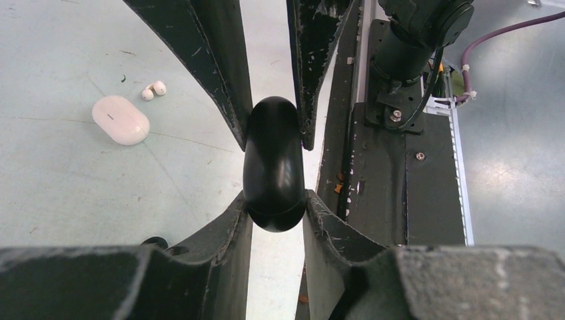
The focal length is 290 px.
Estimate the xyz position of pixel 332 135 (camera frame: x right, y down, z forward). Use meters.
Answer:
(0.058, -0.031, 0.347)

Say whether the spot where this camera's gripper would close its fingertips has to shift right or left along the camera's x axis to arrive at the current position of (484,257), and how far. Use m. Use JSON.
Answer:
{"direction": "right", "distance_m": 0.026}

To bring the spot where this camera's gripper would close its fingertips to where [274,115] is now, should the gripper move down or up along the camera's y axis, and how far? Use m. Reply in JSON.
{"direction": "up", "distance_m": 0.038}

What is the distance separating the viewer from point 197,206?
0.910 feet

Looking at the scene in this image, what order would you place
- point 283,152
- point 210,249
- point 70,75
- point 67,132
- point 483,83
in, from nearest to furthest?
point 210,249
point 283,152
point 67,132
point 70,75
point 483,83

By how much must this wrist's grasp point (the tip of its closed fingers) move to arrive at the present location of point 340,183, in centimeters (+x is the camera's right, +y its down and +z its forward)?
(6.4, 0.7, 16.6)

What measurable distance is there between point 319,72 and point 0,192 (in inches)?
13.01

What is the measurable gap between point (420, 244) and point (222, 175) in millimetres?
206

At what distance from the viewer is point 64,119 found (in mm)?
312

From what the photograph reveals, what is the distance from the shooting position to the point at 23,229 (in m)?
0.253

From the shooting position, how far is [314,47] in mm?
91

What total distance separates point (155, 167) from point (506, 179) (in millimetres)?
384

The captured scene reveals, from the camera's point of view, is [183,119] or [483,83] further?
[483,83]

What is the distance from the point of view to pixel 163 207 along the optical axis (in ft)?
0.898

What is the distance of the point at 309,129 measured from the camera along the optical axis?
0.416 ft

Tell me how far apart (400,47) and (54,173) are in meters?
0.390

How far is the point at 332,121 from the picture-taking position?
35.7 centimetres

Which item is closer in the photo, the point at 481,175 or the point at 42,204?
the point at 42,204

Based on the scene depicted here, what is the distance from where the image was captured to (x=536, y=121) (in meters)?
0.366

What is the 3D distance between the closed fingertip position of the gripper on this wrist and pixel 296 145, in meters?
0.036

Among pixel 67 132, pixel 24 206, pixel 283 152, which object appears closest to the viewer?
pixel 283 152

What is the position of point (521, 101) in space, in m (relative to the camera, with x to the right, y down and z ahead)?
(0.320, -0.080, 0.382)

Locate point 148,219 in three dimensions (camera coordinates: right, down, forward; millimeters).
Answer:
(-127, 55, 267)

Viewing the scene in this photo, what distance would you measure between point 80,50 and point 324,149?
1.097ft

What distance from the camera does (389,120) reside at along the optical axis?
33.3 cm

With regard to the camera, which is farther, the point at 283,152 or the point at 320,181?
the point at 320,181

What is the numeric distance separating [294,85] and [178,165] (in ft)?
0.733
